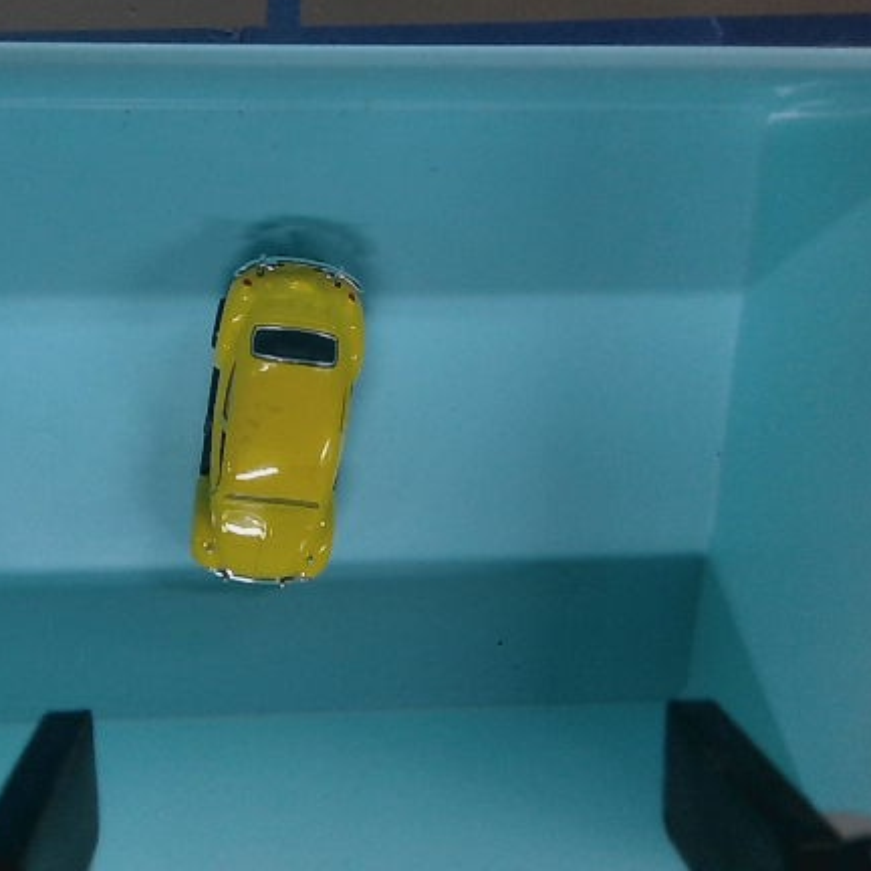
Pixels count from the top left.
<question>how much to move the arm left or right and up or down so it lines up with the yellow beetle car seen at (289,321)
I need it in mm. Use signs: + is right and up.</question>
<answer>-17, 67</answer>
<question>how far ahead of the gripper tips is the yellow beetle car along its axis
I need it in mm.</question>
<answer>124</answer>
